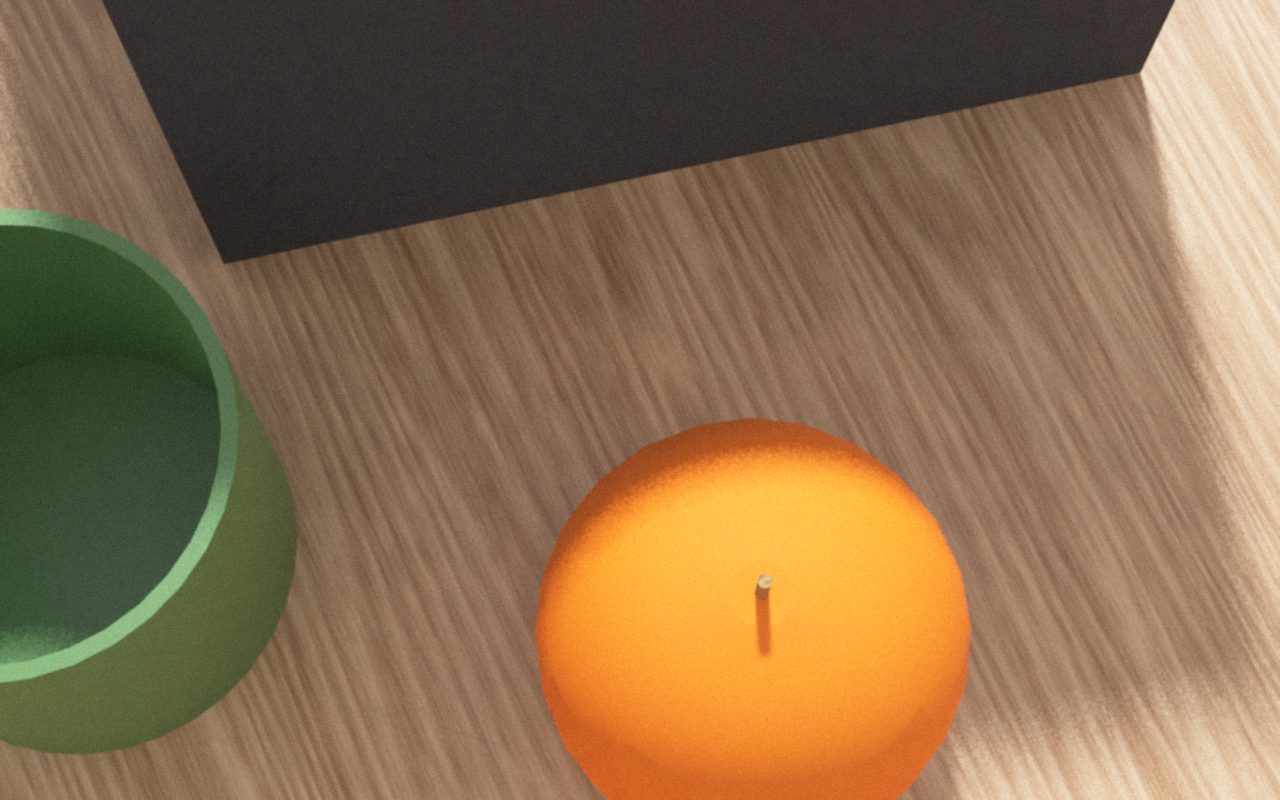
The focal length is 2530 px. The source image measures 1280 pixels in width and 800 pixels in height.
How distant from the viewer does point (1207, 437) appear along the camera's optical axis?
1.711 ft

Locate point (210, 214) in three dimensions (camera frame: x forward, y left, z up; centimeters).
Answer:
(50.4, 8.5, 3.7)

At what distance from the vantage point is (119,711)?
47.0 cm

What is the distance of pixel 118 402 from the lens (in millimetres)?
518

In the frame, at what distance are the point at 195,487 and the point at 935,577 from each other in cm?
15.7

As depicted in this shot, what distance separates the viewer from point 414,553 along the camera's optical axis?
1.686 feet

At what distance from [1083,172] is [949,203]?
0.097 ft

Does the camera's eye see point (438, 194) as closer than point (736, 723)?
No

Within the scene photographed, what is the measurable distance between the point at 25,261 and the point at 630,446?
0.13 metres

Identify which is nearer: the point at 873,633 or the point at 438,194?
the point at 873,633

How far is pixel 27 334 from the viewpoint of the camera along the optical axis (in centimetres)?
50.4

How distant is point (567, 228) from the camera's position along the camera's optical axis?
21.01 inches

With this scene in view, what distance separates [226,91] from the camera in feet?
1.48

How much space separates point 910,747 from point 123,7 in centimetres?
18.6

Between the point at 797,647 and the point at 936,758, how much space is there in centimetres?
8.0

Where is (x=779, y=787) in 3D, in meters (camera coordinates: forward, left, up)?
(0.440, -0.024, -0.067)

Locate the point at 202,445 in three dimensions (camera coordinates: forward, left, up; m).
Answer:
(0.516, 0.089, -0.009)

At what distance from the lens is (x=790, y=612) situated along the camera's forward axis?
435 millimetres

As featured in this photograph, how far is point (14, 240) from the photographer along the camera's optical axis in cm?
45.5

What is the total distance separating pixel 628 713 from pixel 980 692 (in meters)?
0.10
